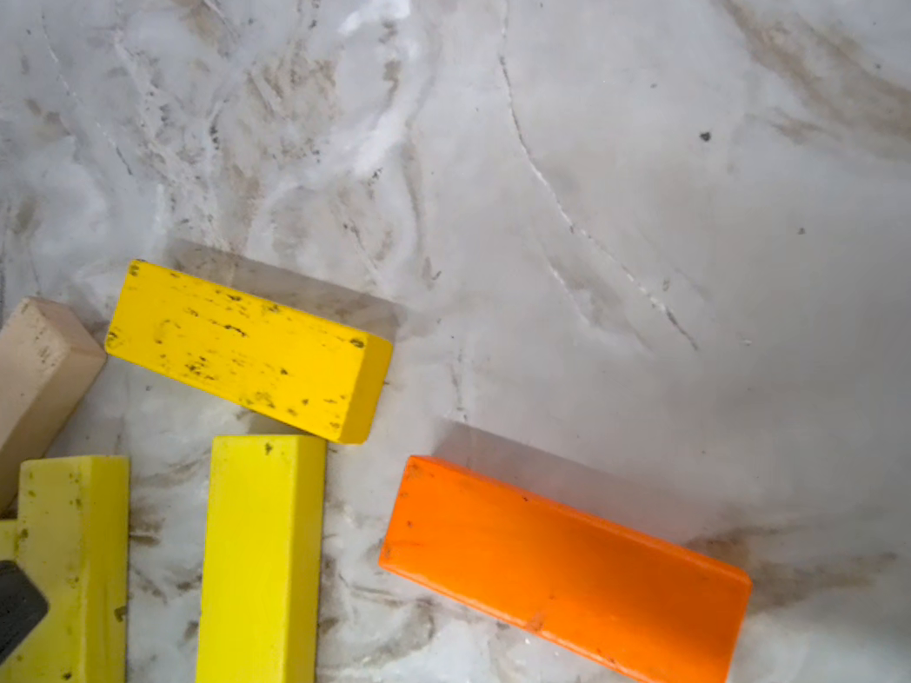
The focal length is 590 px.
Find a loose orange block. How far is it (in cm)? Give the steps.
Location: (565, 577)
Endpoints: (392, 516), (736, 644)
Apparent span = sqrt((736 - 392)**2 + (644 - 516)**2) = 367 px
Physical span ~ 8.8 cm
Depth = focal length * physical span / apparent span = 590 * 8.8 / 367 = 14.1 cm
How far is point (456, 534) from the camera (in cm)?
14.9
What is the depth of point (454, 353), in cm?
17.0
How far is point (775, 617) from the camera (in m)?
0.14
